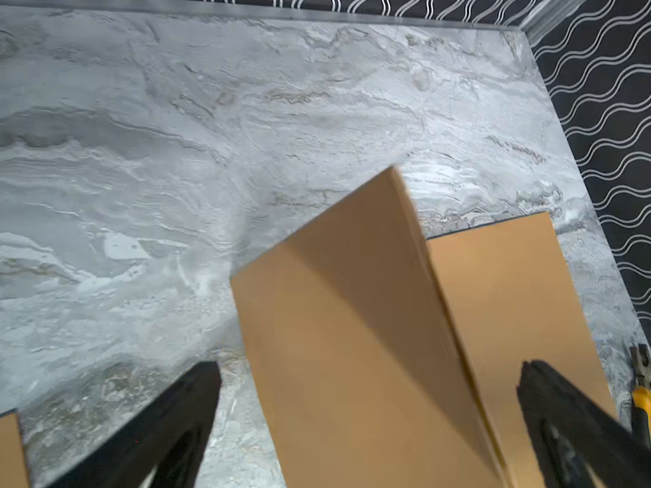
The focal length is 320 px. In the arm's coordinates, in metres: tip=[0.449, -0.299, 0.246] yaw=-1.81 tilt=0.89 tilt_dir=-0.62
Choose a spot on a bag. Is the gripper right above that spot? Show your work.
Bag: at (359, 352)
Spot straight below the gripper: (290, 349)
Error right in the picture ≈ 0.022 m
Error up in the picture ≈ 0.002 m
Picture right, in the arm's axes = (cos(yaw), sin(yaw)) = (cos(-1.81), sin(-1.81)) = (-0.237, -0.972)
Picture up, in the arm's axes = (-sin(yaw), cos(yaw)) = (0.972, -0.237)
Move = error right · picture right + error up · picture up = 0.022 · (-0.237, -0.972) + 0.002 · (0.972, -0.237) = (-0.003, -0.022) m
New position = tip + move = (0.449, -0.299) + (-0.003, -0.022) = (0.446, -0.321) m
Distance to move = √((-0.003)² + (-0.022)²) = 0.022 m
Lined up (within 0.02 m)? 0.022 ≥ 0.02, so no
